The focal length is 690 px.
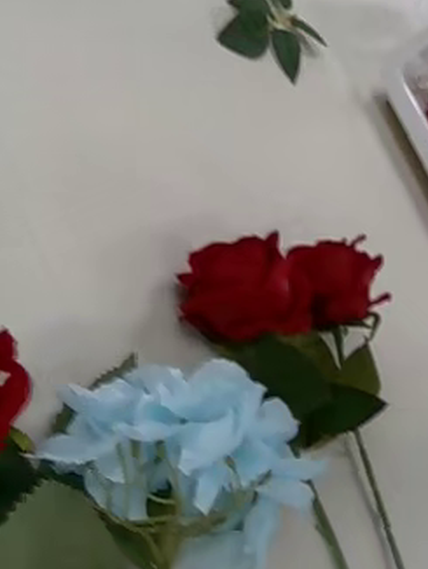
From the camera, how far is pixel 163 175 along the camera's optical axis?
1.556 feet

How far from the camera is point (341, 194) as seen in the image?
0.629 m

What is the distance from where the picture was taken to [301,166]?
59.9 cm

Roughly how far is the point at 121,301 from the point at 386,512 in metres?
0.258

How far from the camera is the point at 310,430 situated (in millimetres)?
450

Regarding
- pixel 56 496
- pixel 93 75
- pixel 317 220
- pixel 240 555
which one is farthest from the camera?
pixel 317 220

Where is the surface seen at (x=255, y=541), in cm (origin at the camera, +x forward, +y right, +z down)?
(36.9, 2.3, 14.1)

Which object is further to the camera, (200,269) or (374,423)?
(374,423)

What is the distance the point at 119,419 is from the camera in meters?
0.291

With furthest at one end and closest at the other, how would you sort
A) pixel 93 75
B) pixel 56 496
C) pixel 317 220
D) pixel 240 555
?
pixel 317 220
pixel 93 75
pixel 240 555
pixel 56 496

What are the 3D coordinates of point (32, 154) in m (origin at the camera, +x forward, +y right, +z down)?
(0.404, -0.106, -0.076)

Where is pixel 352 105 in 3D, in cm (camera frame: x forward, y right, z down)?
(71.6, 14.3, -18.6)

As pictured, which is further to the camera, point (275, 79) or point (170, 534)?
point (275, 79)

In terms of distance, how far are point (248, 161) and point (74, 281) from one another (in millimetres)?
217

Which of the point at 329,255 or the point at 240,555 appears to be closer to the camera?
the point at 240,555

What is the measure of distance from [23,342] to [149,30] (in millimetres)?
288

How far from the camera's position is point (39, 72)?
0.434 m

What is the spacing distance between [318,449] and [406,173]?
0.378m

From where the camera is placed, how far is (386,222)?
66.9cm

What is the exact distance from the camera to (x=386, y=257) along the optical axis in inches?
25.32

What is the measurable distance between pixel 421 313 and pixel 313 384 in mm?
270

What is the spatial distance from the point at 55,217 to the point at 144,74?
0.531ft

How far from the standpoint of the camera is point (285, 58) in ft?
2.134
